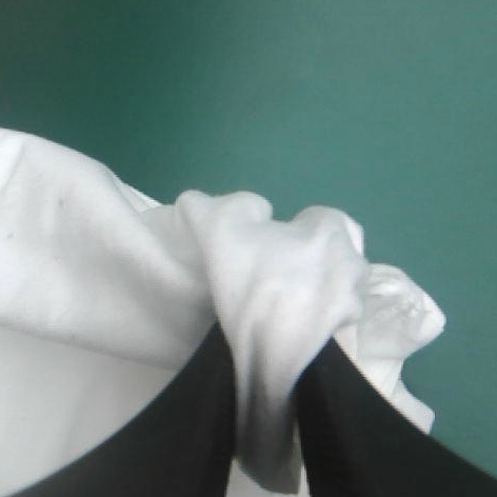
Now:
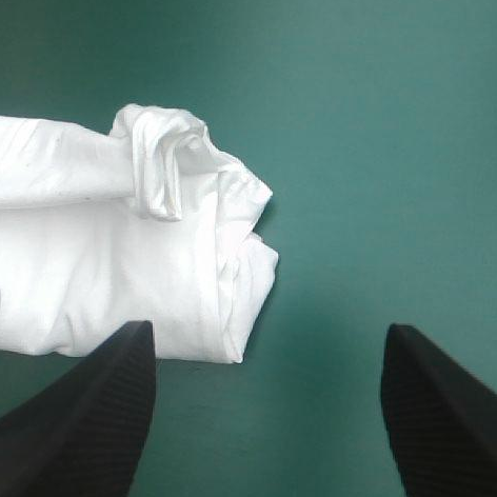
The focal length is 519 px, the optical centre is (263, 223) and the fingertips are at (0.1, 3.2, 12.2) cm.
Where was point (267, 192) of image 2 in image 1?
[437, 320]
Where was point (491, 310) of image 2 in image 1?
out of view
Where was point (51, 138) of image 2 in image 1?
[49, 191]
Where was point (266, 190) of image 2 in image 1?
[436, 315]
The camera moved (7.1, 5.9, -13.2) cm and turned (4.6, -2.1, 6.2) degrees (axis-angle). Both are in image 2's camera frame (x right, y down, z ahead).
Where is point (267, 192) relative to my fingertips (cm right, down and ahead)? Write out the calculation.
Same point in image 1: (437, 320)
Lens distortion: small
Without the rotation = (437, 320) rotated by (-4.6, 2.1, -6.2) degrees = (474, 344)
Shift in x = 474 - 267 = 207 px
Pixels from centre = 474 - 263 = 211 px
Depth = (focal length * move right - pixels from centre * move ahead) / shift = (519 * 7.1 - 211 * (-13.2)) / 207 = (3684.9 - (-2785.2)) / 207 = 6470.1 / 207 = 31.3 cm
Right of the camera = (x - centre x) * depth / focal length = (267 - 263) * 31.3 / 519 = 0.2 cm
Down from the camera = (y - centre y) * depth / focal length = (192 - 223) * 31.3 / 519 = -1.9 cm
From the fingertips = (right, down, depth) - fingertips = (0.2, -1.9, 31.3) - (0.1, 3.2, 12.2) = (0.1, -5.1, 19.1) cm
Between the fingers? no
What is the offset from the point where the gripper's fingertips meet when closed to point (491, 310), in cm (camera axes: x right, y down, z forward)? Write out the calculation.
Same point in image 1: out of view, so can't triangulate
Depth ≈ 30.1 cm
Right of the camera = (x - centre x) * depth / focal length = (491 - 263) * 30.1 / 519 = 13.2 cm
Down from the camera = (y - centre y) * depth / focal length = (310 - 223) * 30.1 / 519 = 5.0 cm
From the fingertips = (right, down, depth) - fingertips = (13.2, 5.0, 30.1) - (0.1, 3.2, 12.2) = (13.1, 1.8, 17.9) cm
Between the fingers? no
